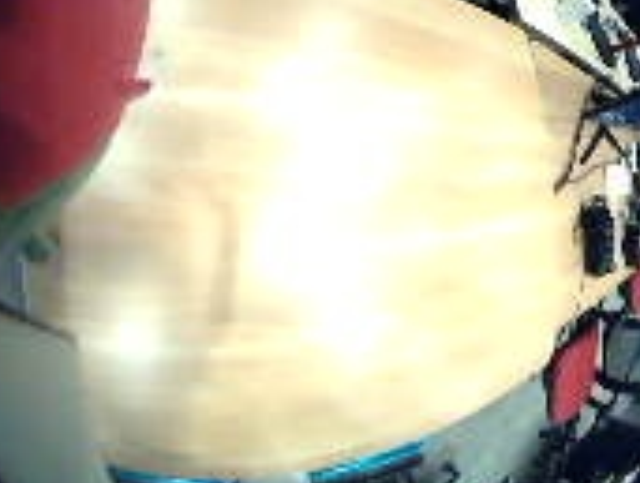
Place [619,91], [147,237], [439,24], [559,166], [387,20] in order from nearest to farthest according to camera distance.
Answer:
[147,237], [387,20], [439,24], [559,166], [619,91]

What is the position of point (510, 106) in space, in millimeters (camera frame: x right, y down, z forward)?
(338, -219, 385)

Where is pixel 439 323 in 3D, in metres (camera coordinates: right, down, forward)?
(0.158, 0.122, 0.383)

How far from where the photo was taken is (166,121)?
271 mm

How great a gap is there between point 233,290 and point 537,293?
49.3 cm

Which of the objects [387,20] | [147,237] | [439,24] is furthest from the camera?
[439,24]

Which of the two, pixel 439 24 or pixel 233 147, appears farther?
pixel 439 24

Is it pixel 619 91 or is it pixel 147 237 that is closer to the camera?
pixel 147 237

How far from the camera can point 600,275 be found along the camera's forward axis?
0.525 m

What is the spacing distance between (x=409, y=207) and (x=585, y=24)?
3.710ft

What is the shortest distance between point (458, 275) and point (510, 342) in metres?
0.192

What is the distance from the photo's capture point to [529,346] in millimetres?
449

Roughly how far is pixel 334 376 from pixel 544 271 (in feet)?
1.345

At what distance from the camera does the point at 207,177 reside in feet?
0.953

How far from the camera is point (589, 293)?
0.580 metres

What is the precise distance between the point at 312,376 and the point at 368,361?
70 millimetres

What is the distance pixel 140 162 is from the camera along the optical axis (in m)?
0.272

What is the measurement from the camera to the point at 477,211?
38.1 cm

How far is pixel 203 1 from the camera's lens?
25.5 centimetres

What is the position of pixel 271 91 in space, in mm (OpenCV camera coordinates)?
(-62, -162, 292)

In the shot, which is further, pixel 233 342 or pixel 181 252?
pixel 233 342

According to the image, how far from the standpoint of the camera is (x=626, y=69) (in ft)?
2.091

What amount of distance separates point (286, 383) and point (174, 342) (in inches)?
5.10
